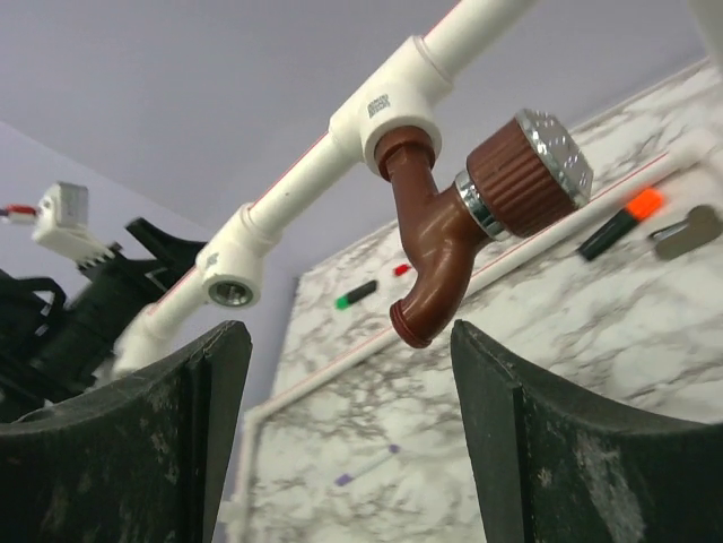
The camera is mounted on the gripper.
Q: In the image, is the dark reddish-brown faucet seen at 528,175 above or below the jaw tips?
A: The dark reddish-brown faucet seen at 528,175 appears above the jaw tips in the image.
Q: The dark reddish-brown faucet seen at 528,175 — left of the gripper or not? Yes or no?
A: No.
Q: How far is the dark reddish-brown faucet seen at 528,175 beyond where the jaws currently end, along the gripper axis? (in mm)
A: Projected onto the approach axis, the distance from the fingertips to the dark reddish-brown faucet seen at 528,175 comes to 28 millimetres.
